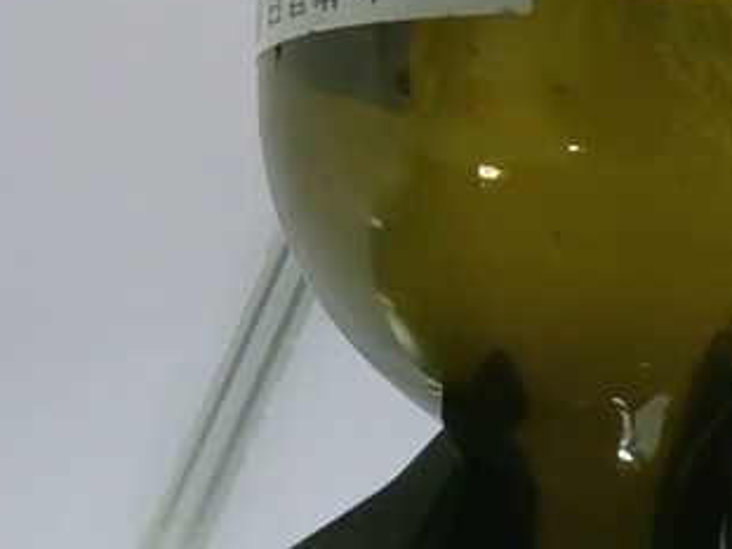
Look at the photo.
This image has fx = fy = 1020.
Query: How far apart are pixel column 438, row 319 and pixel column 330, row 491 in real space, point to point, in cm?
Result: 63.5 cm.
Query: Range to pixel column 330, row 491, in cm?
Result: 71.8 cm.
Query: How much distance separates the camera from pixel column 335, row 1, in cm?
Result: 9.2 cm.
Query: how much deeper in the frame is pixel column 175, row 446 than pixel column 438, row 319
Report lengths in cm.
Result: 68.4 cm.
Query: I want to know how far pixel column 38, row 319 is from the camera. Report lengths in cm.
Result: 70.2 cm.
